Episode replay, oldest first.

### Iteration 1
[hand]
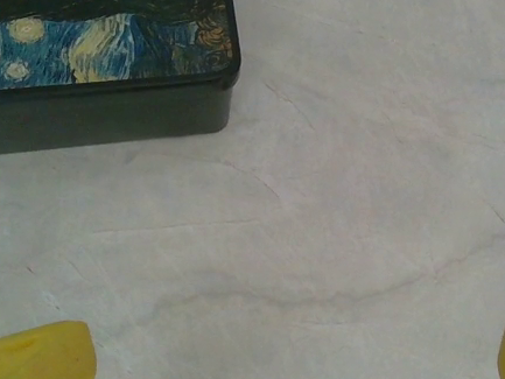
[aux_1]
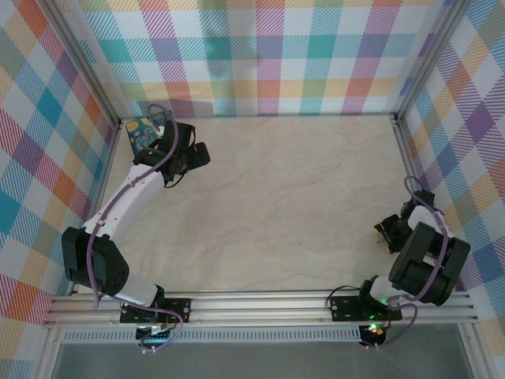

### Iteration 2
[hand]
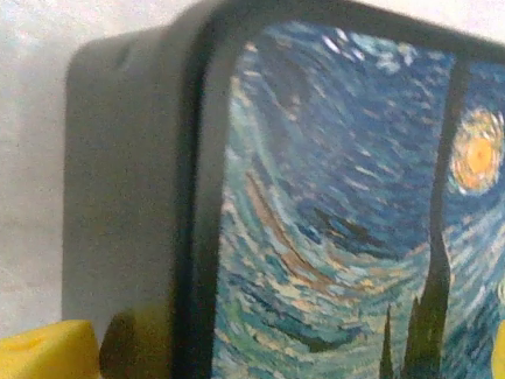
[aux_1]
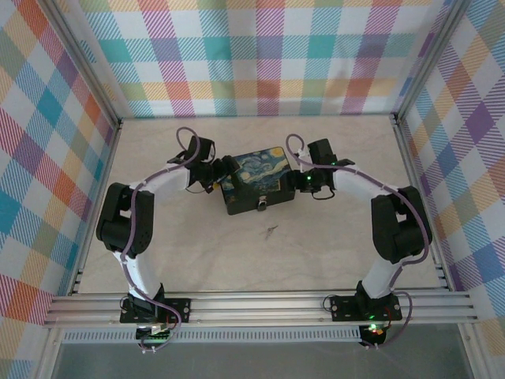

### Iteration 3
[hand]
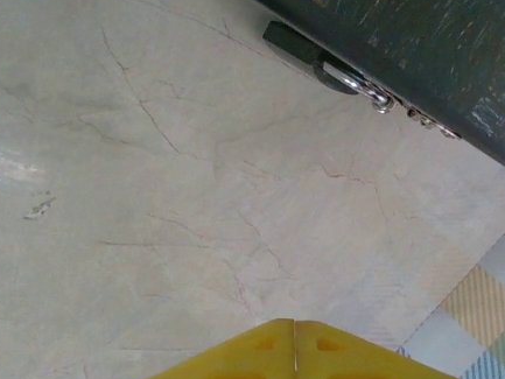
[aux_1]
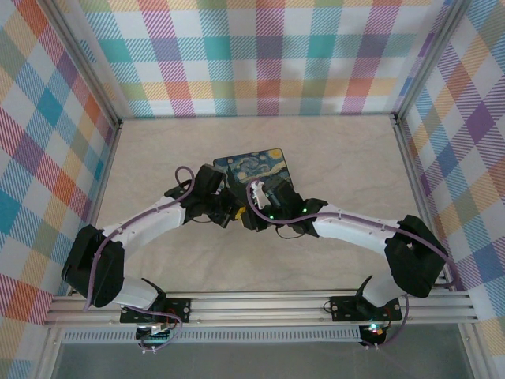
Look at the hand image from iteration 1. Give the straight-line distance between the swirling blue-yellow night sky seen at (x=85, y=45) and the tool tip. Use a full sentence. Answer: Measured from the fingertips, the swirling blue-yellow night sky seen at (x=85, y=45) is 0.186 m away.
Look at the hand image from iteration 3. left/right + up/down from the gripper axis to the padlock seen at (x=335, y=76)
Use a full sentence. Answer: Centering the claw on the padlock seen at (x=335, y=76) means moving it 0.013 m right and 0.034 m up.
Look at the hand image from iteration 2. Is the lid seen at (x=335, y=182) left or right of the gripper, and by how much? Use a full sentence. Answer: The arm's lateral step to align the jaws with the lid seen at (x=335, y=182) is 0.006 m right.
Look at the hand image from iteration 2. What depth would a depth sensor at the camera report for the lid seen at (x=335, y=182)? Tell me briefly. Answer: The lid seen at (x=335, y=182) sits 0.076 m from the camera.
